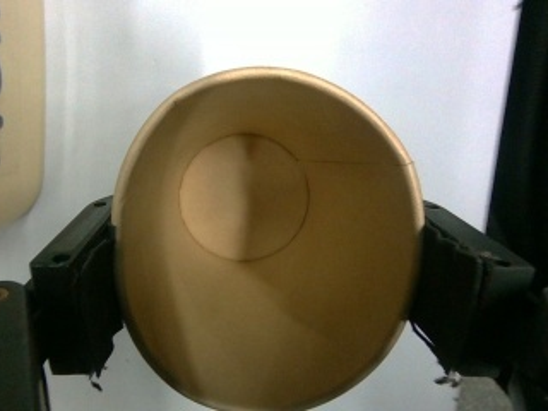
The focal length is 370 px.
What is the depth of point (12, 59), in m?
0.133
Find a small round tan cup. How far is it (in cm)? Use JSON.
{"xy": [268, 209], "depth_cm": 14.6}
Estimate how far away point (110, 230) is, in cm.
7.3
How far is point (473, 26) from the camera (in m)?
0.169
